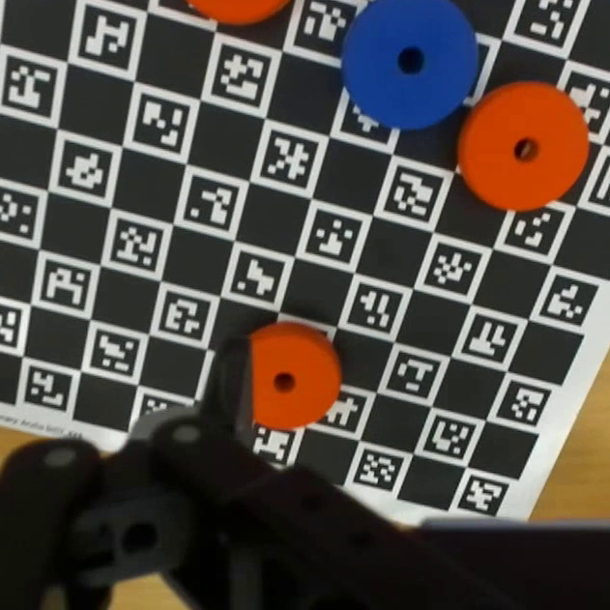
For the blue disc, the width is 38 millimeters.
